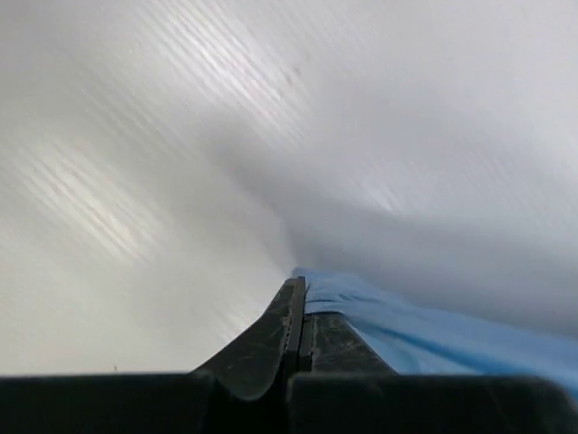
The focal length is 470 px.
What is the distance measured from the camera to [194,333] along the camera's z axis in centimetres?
26.5

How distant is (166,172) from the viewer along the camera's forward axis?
246 millimetres

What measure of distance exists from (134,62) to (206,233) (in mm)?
91

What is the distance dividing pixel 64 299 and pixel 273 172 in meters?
0.13

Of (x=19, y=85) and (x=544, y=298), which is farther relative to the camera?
(x=544, y=298)

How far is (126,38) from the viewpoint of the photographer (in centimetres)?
23.3

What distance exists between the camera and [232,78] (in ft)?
0.79

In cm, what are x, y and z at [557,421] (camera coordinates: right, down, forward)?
(1.9, 1.4, 3.0)

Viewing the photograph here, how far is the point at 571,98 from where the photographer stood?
0.27 m

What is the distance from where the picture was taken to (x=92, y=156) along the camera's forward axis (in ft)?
0.79

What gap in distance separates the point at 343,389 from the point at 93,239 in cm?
23.9

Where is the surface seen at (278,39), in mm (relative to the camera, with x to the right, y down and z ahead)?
(-5, -90, 241)

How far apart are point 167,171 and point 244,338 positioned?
167 mm

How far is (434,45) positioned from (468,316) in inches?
6.40

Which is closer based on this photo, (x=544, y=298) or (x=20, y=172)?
(x=20, y=172)

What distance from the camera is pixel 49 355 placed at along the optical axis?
10.09 inches

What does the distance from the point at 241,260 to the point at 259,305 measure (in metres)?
0.03

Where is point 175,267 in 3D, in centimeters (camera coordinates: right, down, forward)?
(-6.1, 2.8, 25.6)

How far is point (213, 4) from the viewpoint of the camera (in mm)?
235

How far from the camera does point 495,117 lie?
10.37 inches
